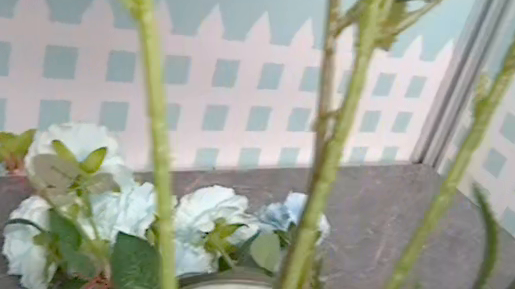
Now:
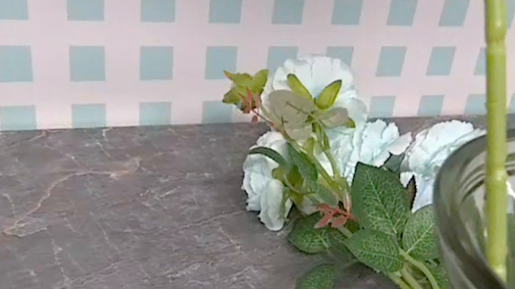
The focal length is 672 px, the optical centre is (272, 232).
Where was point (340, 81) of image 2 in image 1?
[105, 148]
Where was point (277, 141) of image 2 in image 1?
[39, 207]
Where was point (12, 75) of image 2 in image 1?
out of view
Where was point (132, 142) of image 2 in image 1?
out of view
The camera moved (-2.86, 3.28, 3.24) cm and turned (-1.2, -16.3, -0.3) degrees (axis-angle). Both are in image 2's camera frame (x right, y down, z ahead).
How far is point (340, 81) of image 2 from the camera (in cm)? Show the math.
In image 1: (105, 148)
Lens distortion: small, but non-square pixels can throw off triangulation
Estimated depth: about 50.1 cm
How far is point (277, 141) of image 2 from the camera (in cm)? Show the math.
In image 1: (39, 207)
Lens distortion: small, but non-square pixels can throw off triangulation
Estimated depth: about 48.6 cm
